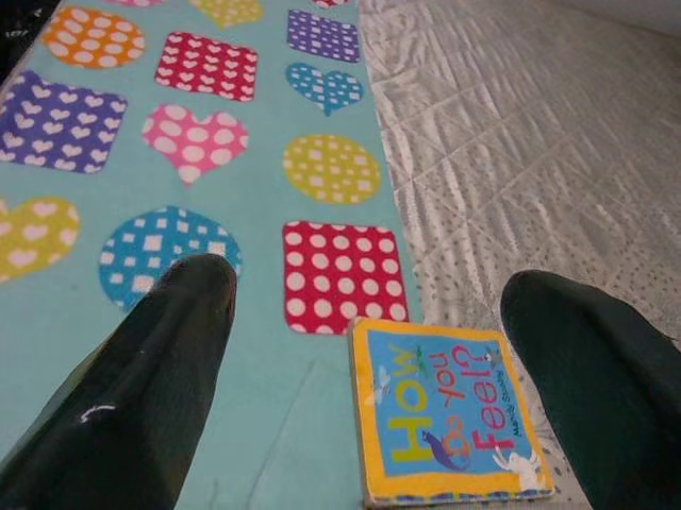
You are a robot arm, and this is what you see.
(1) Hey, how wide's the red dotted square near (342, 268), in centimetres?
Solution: About 13.6cm, judging by the image.
